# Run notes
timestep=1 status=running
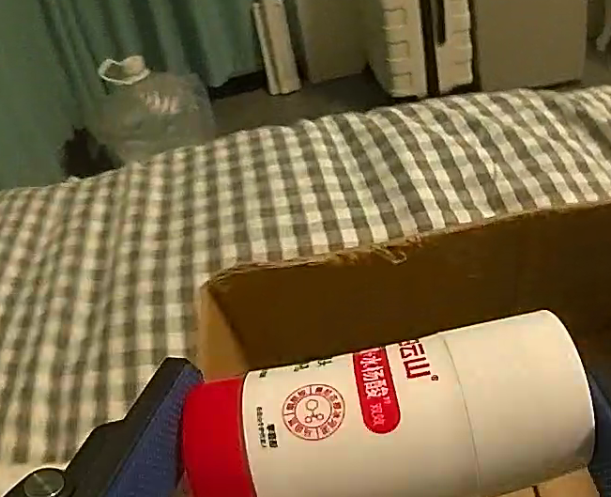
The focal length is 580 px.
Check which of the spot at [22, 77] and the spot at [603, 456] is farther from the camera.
the spot at [22, 77]
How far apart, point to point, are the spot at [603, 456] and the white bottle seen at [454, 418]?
about 2.9 centimeters
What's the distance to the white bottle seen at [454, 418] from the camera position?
about 8.7 centimeters
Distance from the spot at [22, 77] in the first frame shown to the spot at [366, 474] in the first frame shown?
about 191.3 centimeters
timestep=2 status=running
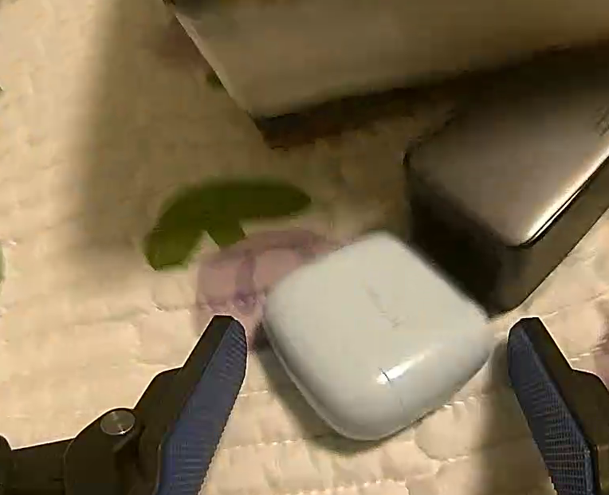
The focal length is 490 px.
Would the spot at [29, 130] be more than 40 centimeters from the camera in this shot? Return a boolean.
false
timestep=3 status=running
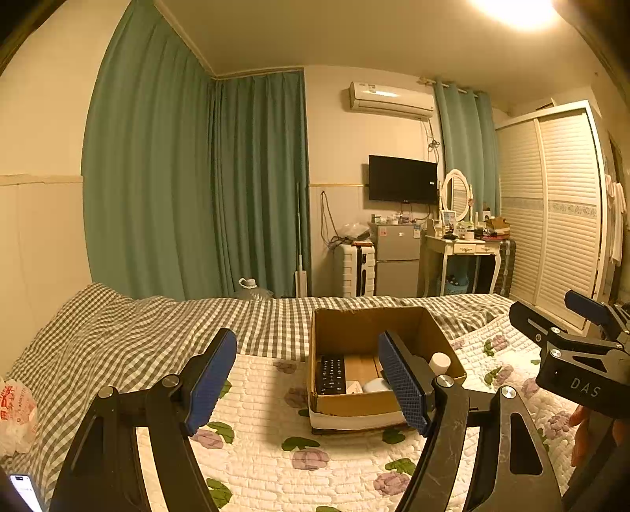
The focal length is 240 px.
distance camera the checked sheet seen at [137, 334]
about 42.9 centimeters
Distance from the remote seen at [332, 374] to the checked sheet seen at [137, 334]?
about 42.0 centimeters
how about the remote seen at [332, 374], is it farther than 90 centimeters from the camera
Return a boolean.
false
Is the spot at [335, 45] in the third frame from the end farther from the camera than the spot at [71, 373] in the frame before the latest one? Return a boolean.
true
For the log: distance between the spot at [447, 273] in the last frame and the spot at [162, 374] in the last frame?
about 238.8 centimeters
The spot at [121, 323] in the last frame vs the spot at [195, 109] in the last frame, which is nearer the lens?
the spot at [121, 323] in the last frame
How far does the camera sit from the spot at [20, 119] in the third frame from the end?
about 160.6 centimeters
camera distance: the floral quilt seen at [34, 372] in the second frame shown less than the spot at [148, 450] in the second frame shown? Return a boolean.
false
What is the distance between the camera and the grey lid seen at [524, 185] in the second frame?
about 10.2 centimeters
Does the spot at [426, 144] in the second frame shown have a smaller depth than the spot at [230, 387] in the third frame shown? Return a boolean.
true
